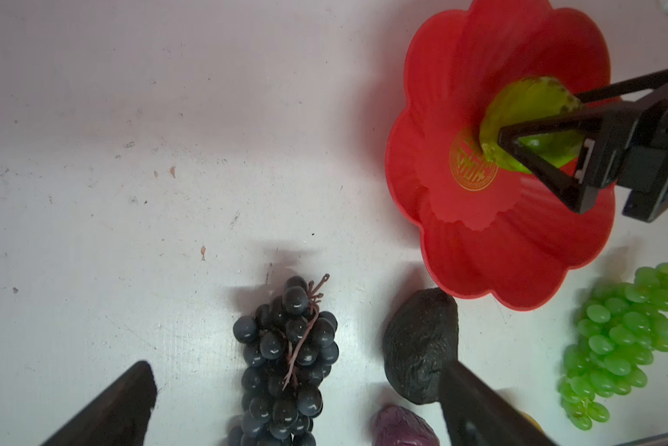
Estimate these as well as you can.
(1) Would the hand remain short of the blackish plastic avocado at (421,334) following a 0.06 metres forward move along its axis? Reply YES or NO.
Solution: YES.
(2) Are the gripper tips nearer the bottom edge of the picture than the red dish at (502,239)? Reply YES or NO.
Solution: YES.
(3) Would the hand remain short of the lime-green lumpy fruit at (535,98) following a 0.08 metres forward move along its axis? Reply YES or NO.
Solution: YES.
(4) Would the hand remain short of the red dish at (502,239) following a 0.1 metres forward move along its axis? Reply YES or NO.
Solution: YES.
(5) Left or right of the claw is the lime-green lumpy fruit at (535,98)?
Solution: right
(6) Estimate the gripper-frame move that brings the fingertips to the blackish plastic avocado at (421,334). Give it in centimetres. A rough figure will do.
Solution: 10 right, 10 down, 11 forward
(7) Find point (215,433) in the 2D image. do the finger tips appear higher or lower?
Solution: Higher.
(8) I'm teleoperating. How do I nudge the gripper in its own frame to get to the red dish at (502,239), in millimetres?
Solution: 210 right, 68 down, 188 forward
